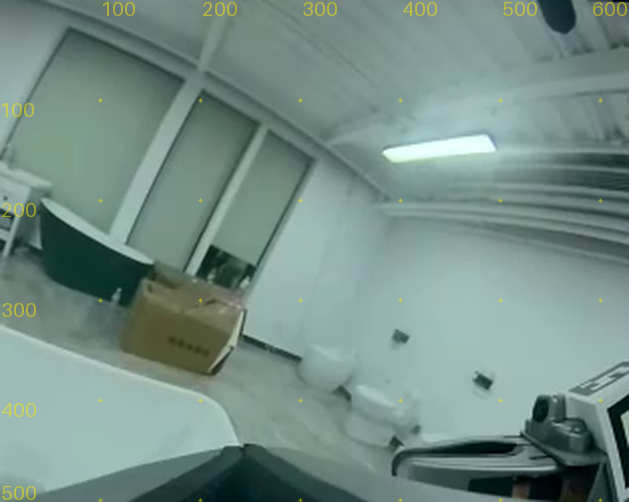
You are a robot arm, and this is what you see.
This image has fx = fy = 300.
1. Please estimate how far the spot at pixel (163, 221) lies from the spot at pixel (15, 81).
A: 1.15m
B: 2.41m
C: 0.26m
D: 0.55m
B
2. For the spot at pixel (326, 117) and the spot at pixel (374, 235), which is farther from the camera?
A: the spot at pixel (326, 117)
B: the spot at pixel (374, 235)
B
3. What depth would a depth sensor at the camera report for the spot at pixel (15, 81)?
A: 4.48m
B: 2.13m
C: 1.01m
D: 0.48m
B
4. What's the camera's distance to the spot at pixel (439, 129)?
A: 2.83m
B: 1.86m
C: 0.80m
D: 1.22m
A
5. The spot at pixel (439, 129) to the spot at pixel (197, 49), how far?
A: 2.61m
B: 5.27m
A
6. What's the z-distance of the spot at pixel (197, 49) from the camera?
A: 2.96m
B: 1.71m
A
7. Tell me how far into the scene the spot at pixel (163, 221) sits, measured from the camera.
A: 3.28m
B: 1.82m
A
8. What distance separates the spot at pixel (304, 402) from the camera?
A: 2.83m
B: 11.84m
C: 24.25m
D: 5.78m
A
